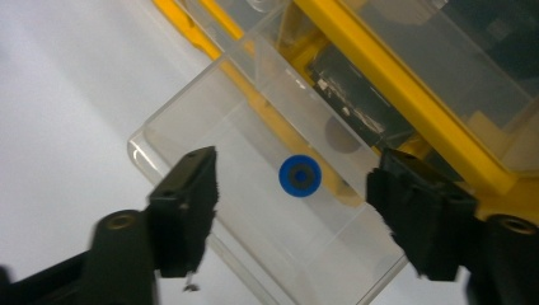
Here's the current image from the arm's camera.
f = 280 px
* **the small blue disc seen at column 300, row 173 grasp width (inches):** 1.1
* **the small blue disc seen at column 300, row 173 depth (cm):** 19.0
